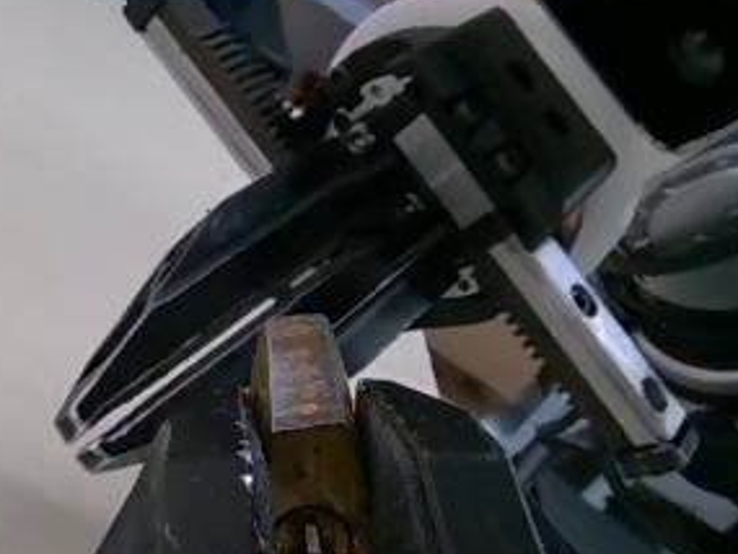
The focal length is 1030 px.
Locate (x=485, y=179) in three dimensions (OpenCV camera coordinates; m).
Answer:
(0.017, -0.014, 0.157)

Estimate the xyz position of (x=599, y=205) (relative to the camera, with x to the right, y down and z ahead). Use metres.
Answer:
(0.036, -0.011, 0.170)

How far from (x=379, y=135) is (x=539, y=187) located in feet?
0.082

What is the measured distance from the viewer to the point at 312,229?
149 mm

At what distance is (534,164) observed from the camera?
0.522 ft

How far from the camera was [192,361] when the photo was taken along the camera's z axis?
0.450ft

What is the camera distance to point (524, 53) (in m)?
0.161

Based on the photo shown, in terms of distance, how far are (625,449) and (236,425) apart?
9.4 centimetres

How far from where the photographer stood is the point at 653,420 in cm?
16.1

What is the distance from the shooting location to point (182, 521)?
0.231 ft

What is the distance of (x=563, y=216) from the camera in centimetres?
16.3

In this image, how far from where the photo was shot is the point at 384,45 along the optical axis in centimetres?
17.2

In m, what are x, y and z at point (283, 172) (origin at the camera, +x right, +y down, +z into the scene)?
(-0.013, -0.016, 0.155)

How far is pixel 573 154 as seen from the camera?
0.161 meters

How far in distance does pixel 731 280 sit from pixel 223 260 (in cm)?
20.4
